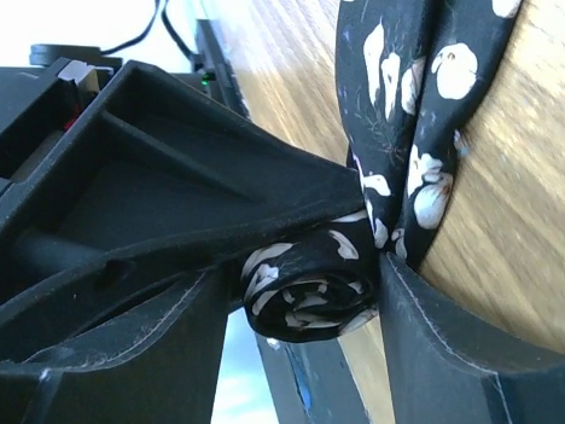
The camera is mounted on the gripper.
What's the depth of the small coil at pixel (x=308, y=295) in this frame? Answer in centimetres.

13.7 centimetres

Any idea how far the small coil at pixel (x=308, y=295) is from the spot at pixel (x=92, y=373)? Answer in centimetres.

7.9 centimetres

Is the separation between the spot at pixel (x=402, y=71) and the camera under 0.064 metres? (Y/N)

N

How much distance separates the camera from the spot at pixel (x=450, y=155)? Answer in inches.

4.5 inches

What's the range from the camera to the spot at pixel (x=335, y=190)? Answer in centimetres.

14.3 centimetres

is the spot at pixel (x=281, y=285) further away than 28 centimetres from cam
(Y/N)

N

